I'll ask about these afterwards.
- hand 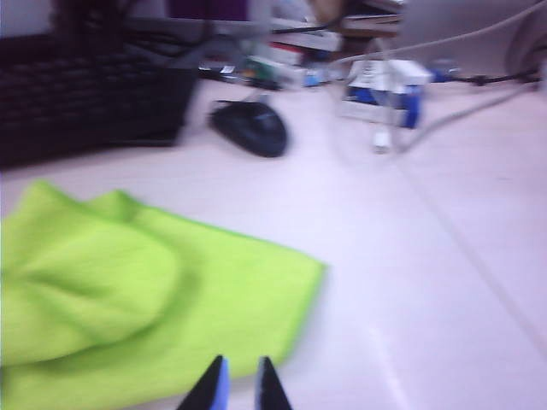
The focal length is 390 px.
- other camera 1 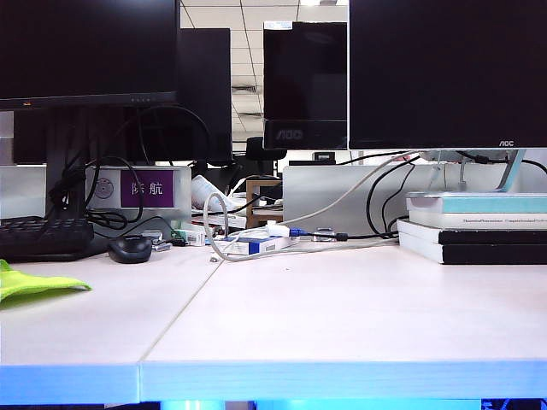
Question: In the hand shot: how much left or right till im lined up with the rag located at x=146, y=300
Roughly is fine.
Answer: Around 7 centimetres left.

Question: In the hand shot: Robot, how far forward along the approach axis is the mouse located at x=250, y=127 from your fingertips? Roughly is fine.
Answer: About 32 centimetres along the axis.

